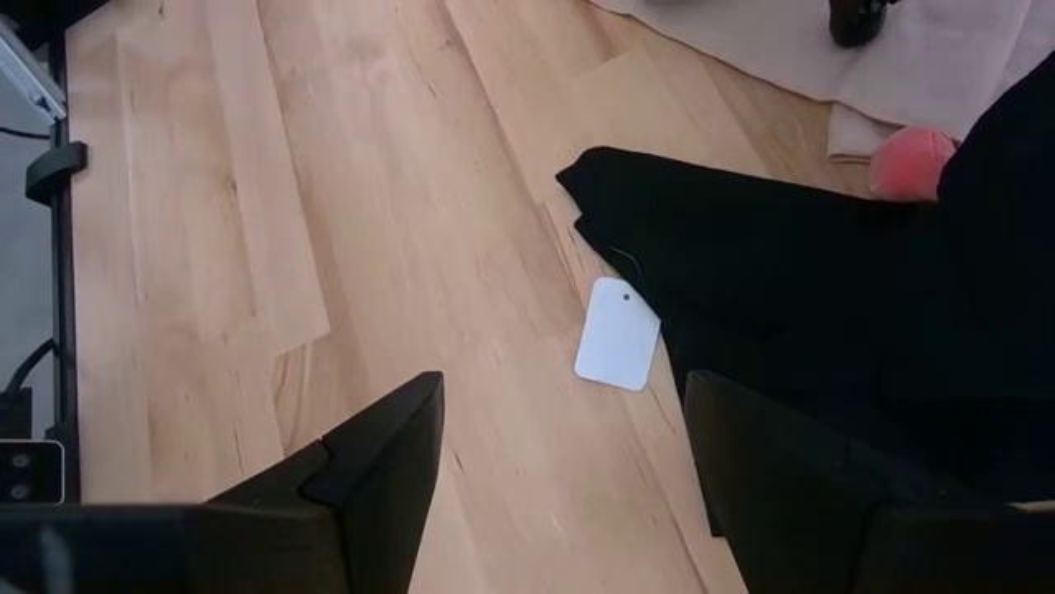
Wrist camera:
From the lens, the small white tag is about 263 mm away.
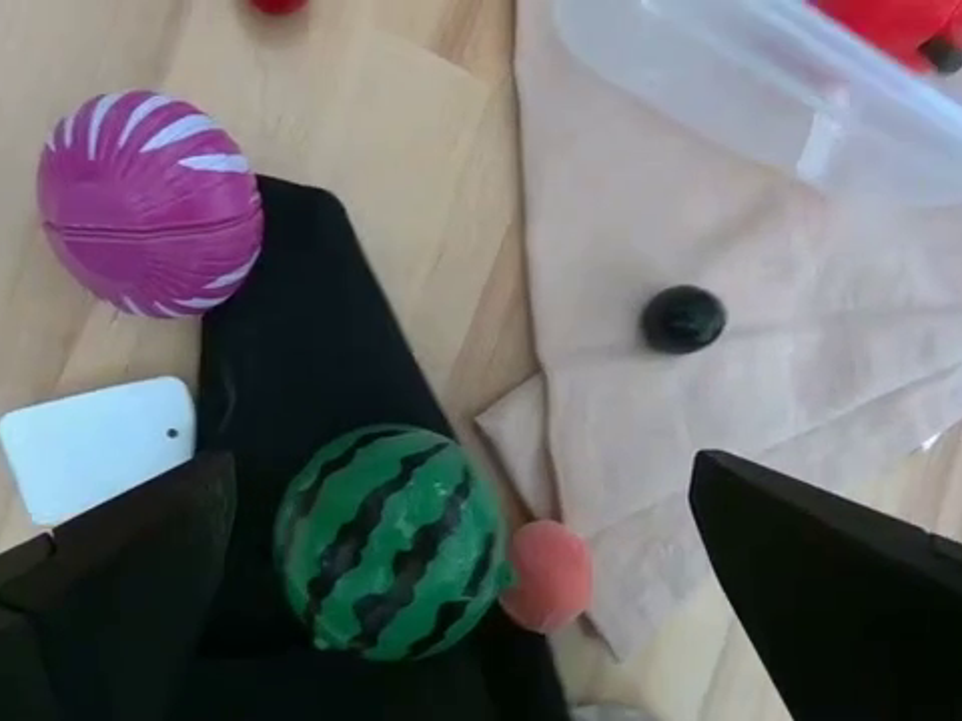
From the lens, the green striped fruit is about 154 mm away.
